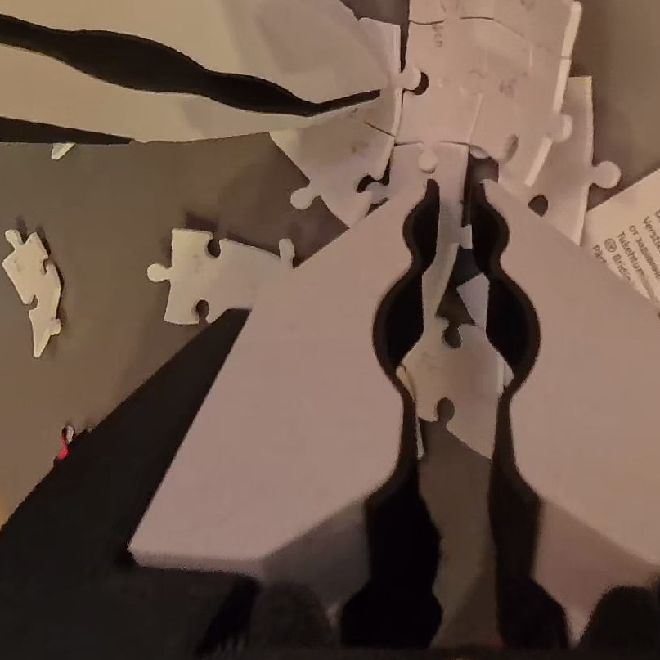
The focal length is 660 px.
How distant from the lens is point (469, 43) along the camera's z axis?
139mm

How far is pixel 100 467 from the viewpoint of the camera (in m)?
0.08

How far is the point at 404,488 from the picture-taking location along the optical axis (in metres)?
0.07

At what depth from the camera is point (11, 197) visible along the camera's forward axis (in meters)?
0.27

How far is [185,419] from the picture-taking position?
84mm
